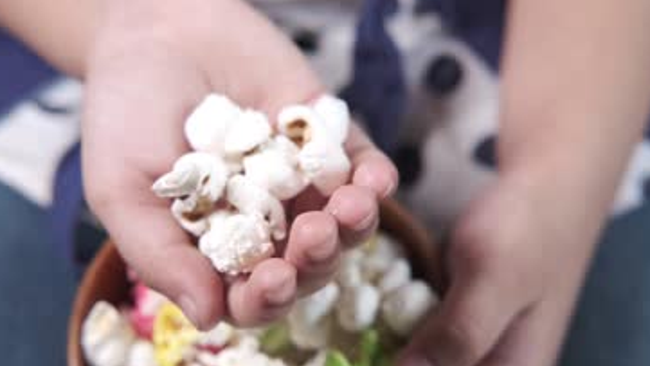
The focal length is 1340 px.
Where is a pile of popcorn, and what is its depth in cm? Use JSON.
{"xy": [252, 173], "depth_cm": 50.2}
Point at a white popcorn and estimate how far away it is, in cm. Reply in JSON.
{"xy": [236, 244], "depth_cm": 47.3}
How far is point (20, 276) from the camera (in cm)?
64.2
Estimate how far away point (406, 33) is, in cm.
68.4
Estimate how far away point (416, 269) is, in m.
0.586
